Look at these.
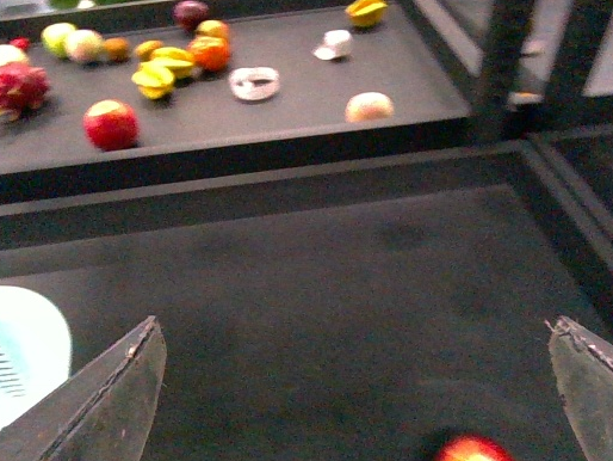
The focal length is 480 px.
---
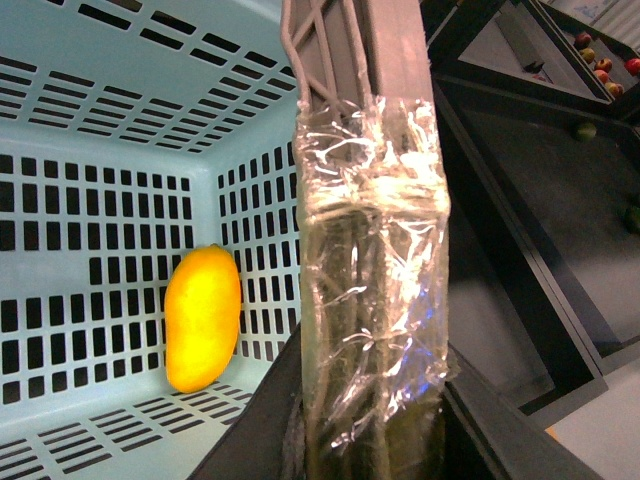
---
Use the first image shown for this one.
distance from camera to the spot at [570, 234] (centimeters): 61
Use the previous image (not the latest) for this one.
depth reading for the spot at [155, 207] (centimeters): 70
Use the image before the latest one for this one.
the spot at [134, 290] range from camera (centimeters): 65
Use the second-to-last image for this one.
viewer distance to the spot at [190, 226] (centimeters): 72
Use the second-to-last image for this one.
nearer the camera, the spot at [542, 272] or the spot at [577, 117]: spot at [542, 272]
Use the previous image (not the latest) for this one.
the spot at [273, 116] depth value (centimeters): 93
